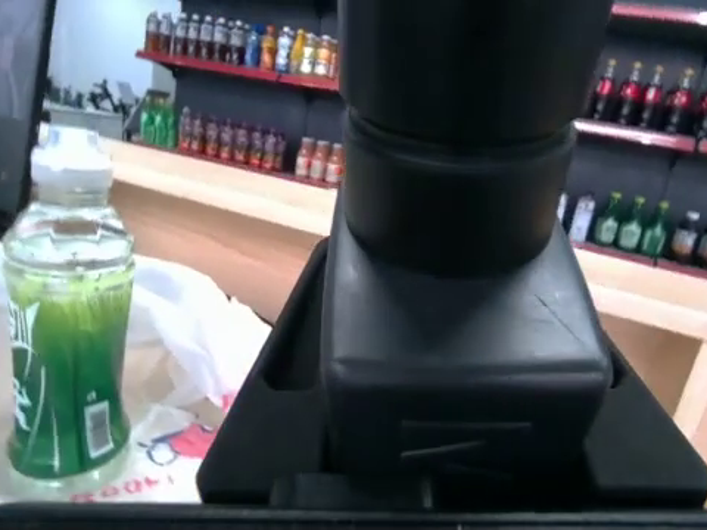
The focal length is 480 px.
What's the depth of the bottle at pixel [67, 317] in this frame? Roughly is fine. Its depth is about 0.28 m.
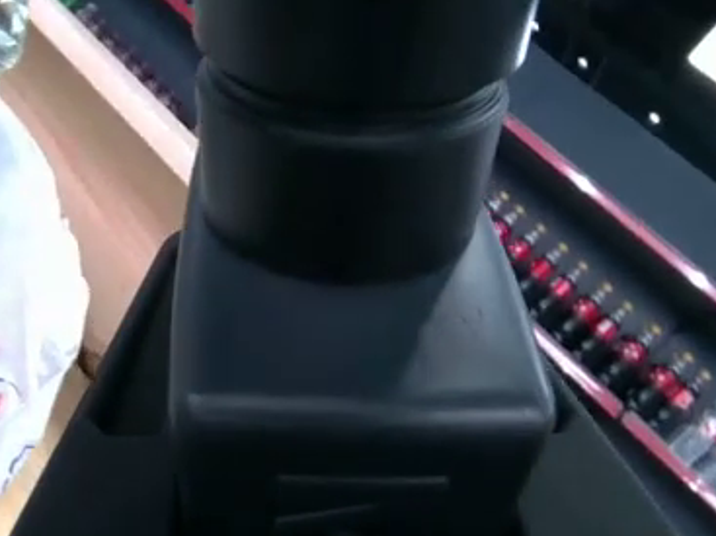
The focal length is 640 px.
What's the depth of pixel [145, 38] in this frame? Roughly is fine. Its depth is about 2.15 m.
